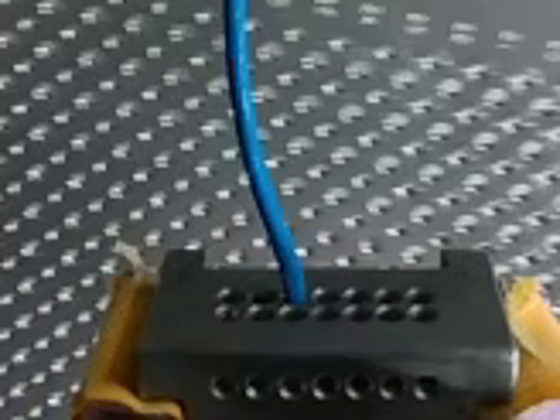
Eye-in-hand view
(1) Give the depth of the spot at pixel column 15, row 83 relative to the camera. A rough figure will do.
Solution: Depth: 19 in.
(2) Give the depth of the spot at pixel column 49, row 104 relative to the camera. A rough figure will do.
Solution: Depth: 19 in.
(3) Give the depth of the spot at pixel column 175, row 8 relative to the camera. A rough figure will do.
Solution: Depth: 18 in.
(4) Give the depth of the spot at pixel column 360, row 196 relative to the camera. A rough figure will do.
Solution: Depth: 18 in.
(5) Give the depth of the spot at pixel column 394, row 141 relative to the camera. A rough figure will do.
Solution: Depth: 18 in.
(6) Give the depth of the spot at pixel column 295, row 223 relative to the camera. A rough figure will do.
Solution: Depth: 19 in.
